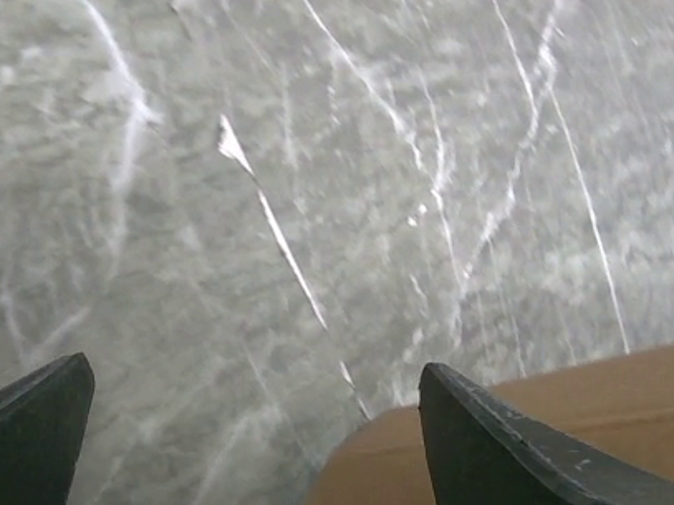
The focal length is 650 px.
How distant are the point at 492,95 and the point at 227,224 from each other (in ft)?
0.620

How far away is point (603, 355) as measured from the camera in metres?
0.333

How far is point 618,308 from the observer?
0.353 m

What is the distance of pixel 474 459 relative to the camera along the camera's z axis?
0.109 meters

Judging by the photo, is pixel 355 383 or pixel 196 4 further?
pixel 196 4

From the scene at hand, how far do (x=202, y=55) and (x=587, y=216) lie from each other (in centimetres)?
22.4

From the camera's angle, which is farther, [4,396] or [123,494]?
[123,494]

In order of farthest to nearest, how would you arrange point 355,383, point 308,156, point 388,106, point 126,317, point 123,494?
point 388,106, point 308,156, point 355,383, point 126,317, point 123,494

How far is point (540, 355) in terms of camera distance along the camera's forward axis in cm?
31.2

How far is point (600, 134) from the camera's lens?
0.409 metres

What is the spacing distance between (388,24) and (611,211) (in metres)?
0.165

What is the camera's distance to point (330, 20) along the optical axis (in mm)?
333

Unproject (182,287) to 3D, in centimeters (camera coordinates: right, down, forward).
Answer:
(-5.7, 1.3, 23.7)

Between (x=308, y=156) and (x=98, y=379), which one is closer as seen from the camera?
(x=98, y=379)

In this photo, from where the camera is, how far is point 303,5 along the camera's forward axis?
328 mm

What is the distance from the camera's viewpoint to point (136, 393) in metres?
0.213

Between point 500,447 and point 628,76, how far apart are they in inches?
16.46

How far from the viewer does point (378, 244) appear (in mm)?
291

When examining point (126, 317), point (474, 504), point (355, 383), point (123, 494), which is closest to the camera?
point (474, 504)

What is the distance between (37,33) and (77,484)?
6.76 inches

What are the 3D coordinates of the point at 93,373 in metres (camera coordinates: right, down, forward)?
(-0.081, 0.040, 0.209)

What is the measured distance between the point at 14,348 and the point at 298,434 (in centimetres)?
10.4

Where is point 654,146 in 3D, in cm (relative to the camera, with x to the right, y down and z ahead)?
(20.1, -6.6, 43.4)
